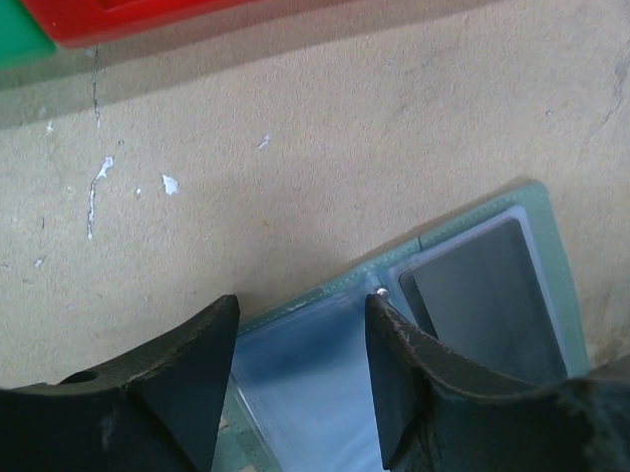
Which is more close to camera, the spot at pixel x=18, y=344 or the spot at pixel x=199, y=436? Pretty sure it's the spot at pixel x=199, y=436.
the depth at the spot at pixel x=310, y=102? 0.141 m, roughly.
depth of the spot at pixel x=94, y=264 It's about 0.141 m away.
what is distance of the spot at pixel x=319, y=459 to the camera Depth: 0.172 m.
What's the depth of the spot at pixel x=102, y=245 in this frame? 0.140 m, roughly.
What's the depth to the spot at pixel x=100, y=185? Roughly 0.136 m from the viewpoint.
